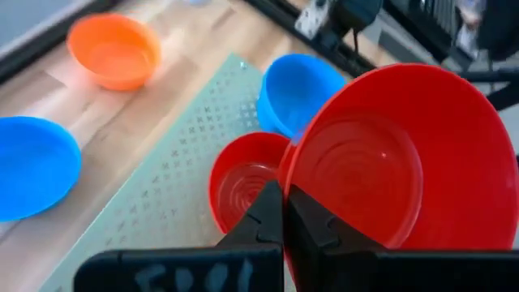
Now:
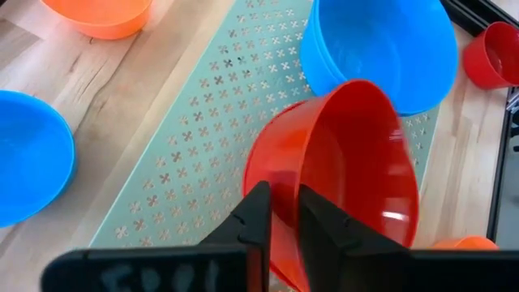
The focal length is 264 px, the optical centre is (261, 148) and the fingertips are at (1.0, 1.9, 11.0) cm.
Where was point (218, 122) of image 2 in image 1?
[195, 152]
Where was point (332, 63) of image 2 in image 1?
[275, 116]
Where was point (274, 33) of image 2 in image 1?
[240, 93]
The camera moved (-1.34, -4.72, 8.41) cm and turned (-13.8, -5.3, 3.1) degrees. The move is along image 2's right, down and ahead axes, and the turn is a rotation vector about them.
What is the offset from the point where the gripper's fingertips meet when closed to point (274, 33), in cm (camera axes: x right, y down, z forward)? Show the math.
In image 1: (240, 93)
Lens distortion: small
Without the rotation = (240, 93) rotated by (13.8, 5.3, -3.1) degrees = (259, 23)
Disparity in x = 259 - 274 = -15 px
Pixels from centre = 259 - 261 = -2 px
Depth = (focal length · move right - pixels from centre · move ahead) / disparity = (264 · (-1.34) - (-2) · 8.41) / (-15) = (-353.76 - (-16.82)) / (-15) = -336.94 / (-15) = 22.5 cm
Right of the camera = (x - centre x) · depth / focal length = (274 - 261) · 22.5 / 264 = 1.1 cm
Down from the camera = (y - centre y) · depth / focal length = (33 - 148) · 22.5 / 264 = -9.8 cm
Offset = (right, down, depth) - fingertips = (1.1, -9.8, 22.5) - (1.0, 1.9, 11.0) = (0.1, -11.7, 11.5) cm
If I closed now, would that point be between the fingertips? no
